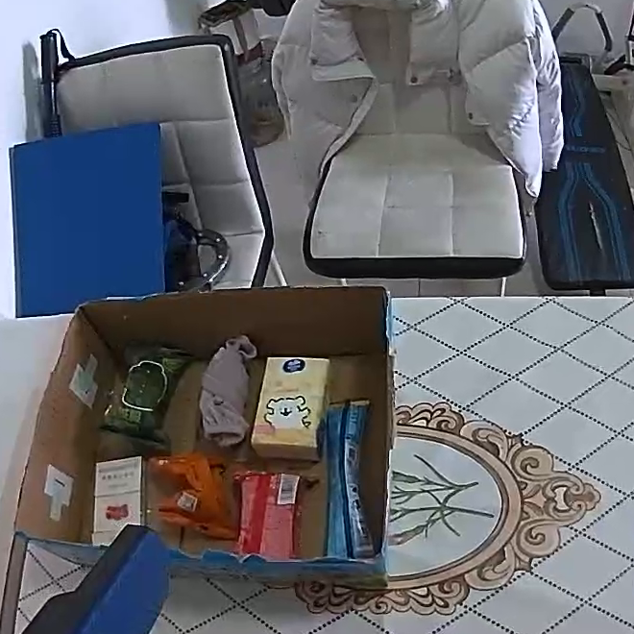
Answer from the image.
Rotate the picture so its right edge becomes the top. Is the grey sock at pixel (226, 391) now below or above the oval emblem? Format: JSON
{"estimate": "below"}
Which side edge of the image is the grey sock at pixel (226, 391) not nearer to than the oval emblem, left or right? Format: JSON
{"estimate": "right"}
